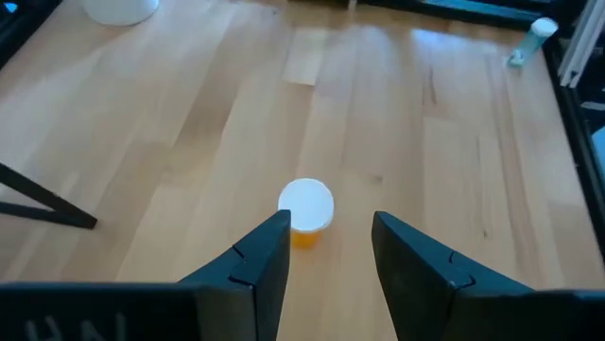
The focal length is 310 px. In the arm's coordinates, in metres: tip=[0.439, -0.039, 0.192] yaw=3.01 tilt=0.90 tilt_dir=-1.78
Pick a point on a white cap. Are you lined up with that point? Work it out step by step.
White cap: pixel (305, 197)
Spot straight below the gripper: (297, 307)
Offset right in the picture: about 0.001 m
Offset up in the picture: about 0.075 m
Picture right, in the arm's axes = (cos(yaw), sin(yaw)) = (cos(3.01), sin(3.01)) = (-0.991, 0.131)
Picture up, in the arm's axes = (-sin(yaw), cos(yaw)) = (-0.131, -0.991)
Move = offset right * picture right + offset up * picture up = 0.001 * (-0.991, 0.131) + 0.075 * (-0.131, -0.991) = (-0.011, -0.074) m
Goal = tip + move = (0.439, -0.039) + (-0.011, -0.074) = (0.428, -0.113) m
Distance to move = sqrt((-0.011)^2 + (-0.074)^2) = 0.075 m
Lined up (within 0.02 m)? 0.075 >= 0.02, so no
